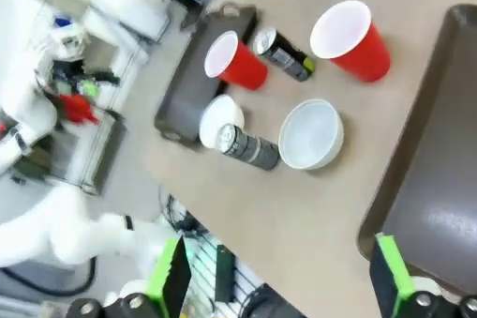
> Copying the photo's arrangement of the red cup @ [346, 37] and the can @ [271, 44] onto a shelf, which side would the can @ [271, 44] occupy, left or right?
Left
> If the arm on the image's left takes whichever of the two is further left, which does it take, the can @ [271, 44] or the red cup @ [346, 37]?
The can
